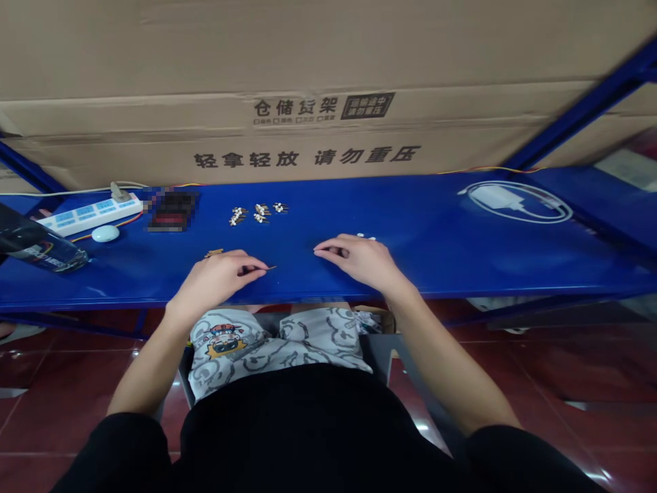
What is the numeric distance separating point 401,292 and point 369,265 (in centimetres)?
6.1

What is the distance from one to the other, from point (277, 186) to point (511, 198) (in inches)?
18.71

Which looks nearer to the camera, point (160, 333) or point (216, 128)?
point (160, 333)

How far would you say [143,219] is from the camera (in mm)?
368

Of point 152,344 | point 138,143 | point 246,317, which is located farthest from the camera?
point 246,317

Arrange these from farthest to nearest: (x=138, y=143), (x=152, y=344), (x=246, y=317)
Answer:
(x=246, y=317) > (x=138, y=143) > (x=152, y=344)

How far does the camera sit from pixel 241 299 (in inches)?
20.07

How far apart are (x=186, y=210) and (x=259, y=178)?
0.21 m

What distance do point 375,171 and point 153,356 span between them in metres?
0.65

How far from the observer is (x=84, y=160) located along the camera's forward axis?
32.9 cm

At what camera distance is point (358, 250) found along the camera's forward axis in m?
0.34

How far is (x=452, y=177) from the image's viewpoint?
65.3cm

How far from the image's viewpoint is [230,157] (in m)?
0.43

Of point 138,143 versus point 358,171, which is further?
point 358,171

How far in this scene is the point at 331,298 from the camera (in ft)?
1.88

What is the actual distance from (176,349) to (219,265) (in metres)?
0.15

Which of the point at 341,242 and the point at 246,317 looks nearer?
the point at 341,242

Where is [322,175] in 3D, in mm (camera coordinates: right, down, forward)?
(-17, -230, 558)

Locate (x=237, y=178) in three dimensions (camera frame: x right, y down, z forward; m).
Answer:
(-0.215, -0.222, 0.494)

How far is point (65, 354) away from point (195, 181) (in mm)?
1248

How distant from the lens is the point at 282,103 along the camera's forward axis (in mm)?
360

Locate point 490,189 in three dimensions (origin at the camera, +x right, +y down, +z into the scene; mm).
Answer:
(316, -156, 587)

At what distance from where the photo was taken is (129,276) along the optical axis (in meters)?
0.36
